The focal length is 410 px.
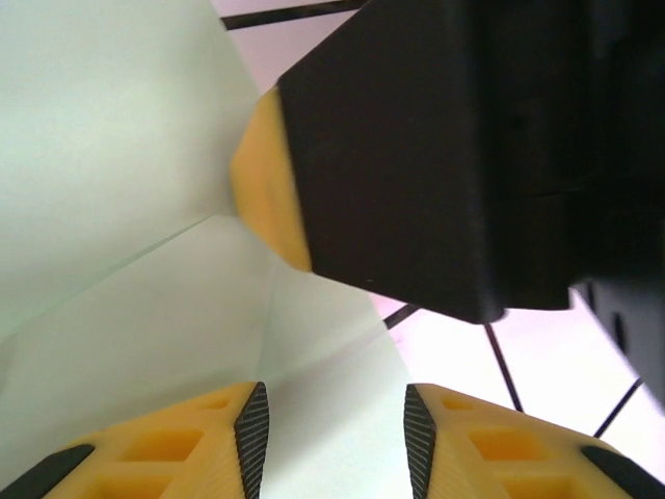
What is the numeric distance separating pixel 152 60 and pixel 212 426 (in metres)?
0.089

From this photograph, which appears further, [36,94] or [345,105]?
[36,94]

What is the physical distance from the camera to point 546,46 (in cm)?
6.0

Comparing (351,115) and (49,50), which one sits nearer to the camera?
(351,115)

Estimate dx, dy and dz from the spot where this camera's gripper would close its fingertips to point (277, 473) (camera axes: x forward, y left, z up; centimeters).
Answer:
(1.7, 1.6, -2.6)

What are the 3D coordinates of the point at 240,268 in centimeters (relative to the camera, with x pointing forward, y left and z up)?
(11.1, 2.4, -0.5)

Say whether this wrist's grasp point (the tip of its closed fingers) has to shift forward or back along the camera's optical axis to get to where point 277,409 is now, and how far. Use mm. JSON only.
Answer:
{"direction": "forward", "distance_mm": 19}

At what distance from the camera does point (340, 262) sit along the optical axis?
0.077 meters

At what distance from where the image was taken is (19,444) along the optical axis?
0.278 ft

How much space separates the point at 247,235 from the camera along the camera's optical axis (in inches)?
4.42

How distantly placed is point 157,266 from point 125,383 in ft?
0.092

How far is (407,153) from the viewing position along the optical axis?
0.065m

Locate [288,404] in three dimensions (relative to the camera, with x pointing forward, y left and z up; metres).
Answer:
(0.114, 0.012, -0.042)

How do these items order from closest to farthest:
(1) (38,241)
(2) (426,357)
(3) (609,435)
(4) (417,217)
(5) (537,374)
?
(4) (417,217) → (1) (38,241) → (2) (426,357) → (5) (537,374) → (3) (609,435)

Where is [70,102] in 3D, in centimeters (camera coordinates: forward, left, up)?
(9.4, 6.0, 3.5)

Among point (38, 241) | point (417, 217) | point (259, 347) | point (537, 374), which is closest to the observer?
point (417, 217)

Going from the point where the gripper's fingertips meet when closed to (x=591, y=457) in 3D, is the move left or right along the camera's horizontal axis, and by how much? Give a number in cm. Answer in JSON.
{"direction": "right", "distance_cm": 3.7}

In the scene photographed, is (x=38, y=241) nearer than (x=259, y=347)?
Yes

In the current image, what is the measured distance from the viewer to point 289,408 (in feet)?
0.374

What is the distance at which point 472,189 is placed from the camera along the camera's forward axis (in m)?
0.063

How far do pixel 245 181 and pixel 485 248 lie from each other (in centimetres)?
5.7

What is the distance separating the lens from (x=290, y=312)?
117 mm

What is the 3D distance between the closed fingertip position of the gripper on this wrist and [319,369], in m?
0.026

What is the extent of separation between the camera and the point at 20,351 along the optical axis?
8.6cm

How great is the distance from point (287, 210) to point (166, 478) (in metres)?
0.048

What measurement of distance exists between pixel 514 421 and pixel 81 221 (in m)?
0.099

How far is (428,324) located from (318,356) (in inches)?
1.69
